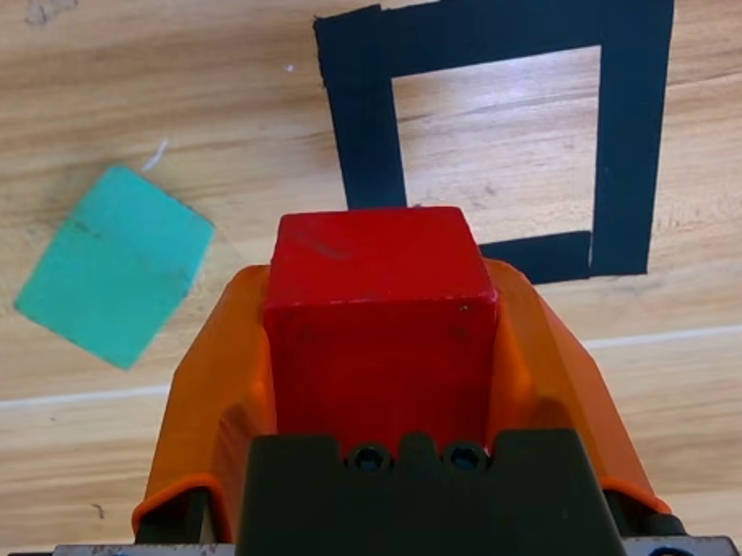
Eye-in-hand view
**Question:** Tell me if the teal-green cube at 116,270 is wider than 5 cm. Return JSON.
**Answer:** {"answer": false}

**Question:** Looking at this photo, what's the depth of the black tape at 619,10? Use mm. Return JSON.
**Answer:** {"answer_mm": 183}

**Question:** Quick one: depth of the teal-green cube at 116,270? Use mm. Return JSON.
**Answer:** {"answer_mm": 183}

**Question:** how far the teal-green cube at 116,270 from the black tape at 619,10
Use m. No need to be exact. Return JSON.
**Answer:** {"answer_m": 0.16}

